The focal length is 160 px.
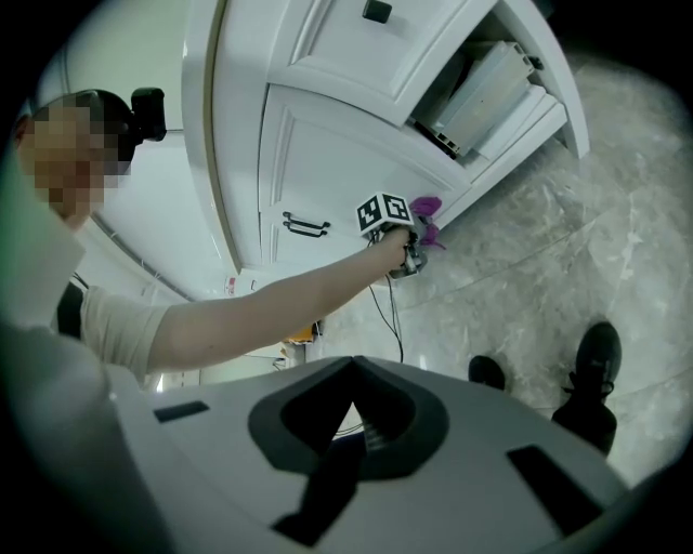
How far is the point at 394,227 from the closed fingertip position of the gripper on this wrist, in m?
0.260

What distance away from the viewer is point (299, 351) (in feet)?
9.899

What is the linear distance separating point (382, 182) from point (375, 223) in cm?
12.1

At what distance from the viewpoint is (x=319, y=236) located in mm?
448

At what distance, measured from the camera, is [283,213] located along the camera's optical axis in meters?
0.381

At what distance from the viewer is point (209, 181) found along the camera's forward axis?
245 millimetres

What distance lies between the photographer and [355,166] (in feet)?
0.936

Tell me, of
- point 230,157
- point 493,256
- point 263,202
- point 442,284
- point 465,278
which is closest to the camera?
point 230,157

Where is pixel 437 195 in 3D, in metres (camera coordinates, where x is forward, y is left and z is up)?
(0.344, -0.210, 0.195)

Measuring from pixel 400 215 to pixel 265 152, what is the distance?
0.275 metres

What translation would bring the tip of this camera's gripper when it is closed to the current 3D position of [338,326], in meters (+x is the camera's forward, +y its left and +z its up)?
(1.513, 0.118, -0.460)

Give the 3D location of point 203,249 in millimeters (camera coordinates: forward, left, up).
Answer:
(1238, 1405, 252)

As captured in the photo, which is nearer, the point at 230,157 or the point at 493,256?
the point at 230,157

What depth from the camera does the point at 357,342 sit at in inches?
46.35

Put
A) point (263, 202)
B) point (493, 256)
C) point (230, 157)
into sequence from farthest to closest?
point (493, 256)
point (263, 202)
point (230, 157)

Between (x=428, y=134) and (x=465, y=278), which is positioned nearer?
(x=428, y=134)

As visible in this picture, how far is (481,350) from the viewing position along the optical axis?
402 millimetres

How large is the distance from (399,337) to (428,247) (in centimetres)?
45.6

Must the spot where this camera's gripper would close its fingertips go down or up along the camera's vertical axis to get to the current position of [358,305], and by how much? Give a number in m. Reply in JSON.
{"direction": "down", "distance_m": 0.178}

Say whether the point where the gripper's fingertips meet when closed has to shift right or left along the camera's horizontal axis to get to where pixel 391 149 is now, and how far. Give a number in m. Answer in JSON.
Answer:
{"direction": "right", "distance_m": 0.082}

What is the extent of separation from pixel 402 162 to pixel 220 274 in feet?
5.888

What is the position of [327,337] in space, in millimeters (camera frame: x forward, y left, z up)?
(1907, 280, -745)

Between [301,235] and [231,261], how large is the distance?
0.282 metres

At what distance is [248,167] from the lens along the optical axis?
25.9cm

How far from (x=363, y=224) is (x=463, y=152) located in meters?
0.272

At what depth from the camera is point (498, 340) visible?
0.360m
